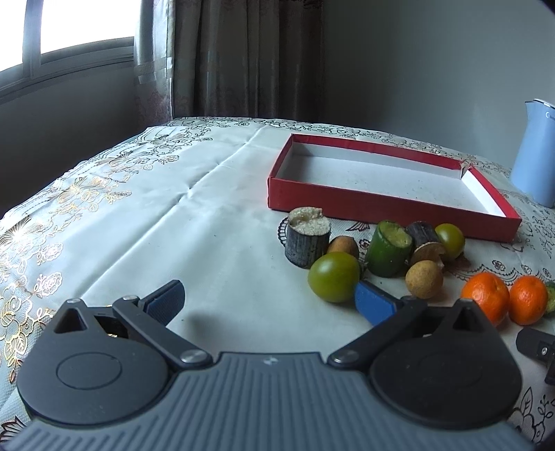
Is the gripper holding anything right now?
No, its black jaws are open and nothing is held between them.
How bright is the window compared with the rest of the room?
Much brighter, washed out to white
How far into the scene is the point at 253,180, counting from the camera? I need it in millimeters. Write numbers in words.
Three hundred fifteen millimetres
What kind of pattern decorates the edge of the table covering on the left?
A golden-brown floral pattern
